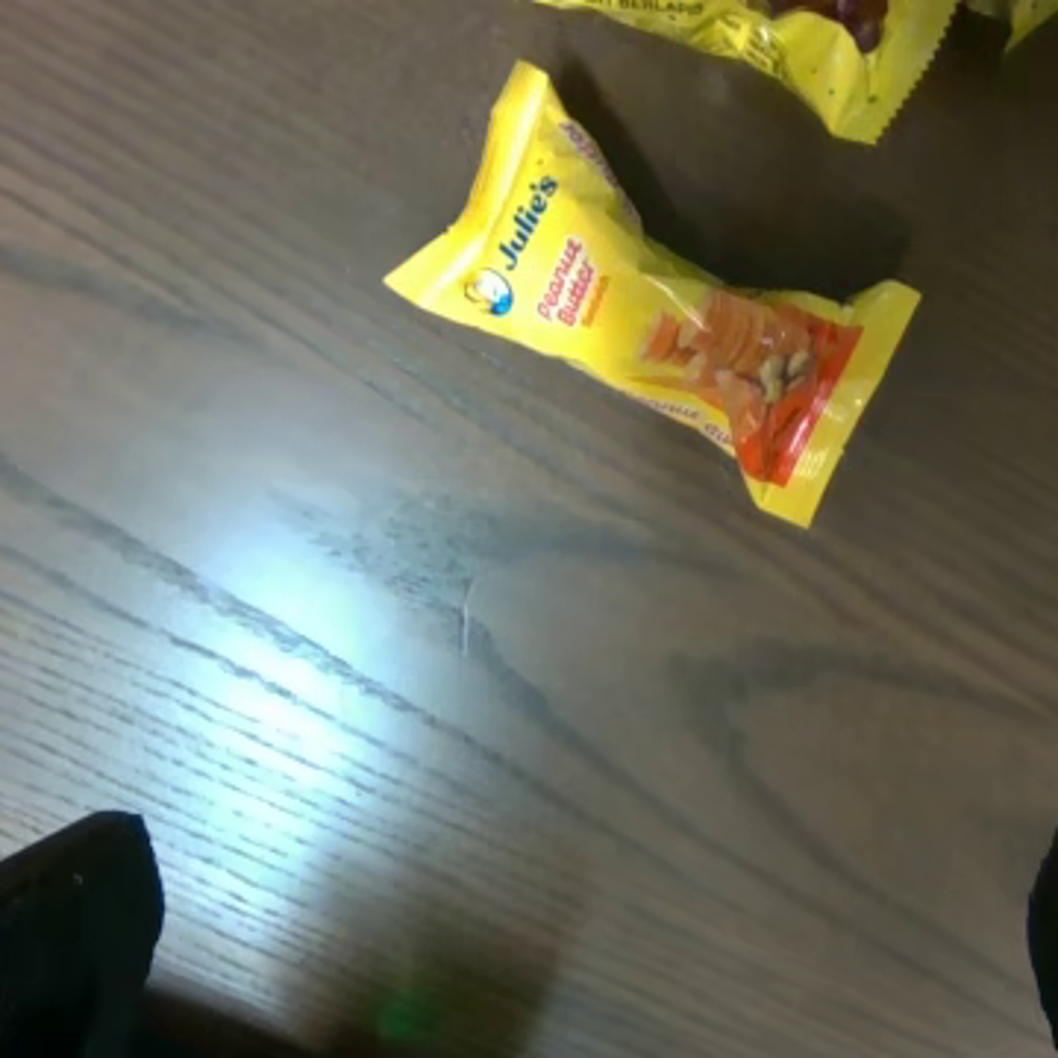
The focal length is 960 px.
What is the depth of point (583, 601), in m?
0.270
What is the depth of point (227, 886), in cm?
28.1
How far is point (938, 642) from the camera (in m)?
0.275
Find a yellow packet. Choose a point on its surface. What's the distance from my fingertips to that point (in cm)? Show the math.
Where the fingertips would meet: at (578, 869), depth ≈ 9.5 cm
Yellow packet: at (753, 365), depth ≈ 22.5 cm
Ahead = object depth - fingertip depth = 22.5 - 9.5 = 13.0 cm
Right of the fingertips ≈ 4.0 cm
Down from the fingertips ≈ -7.3 cm
Straight-line distance = sqrt(ahead^2 + right^2 + down^2) = sqrt(13.0^2 + 4.0^2 + (-7.3)^2) = 15.4 cm
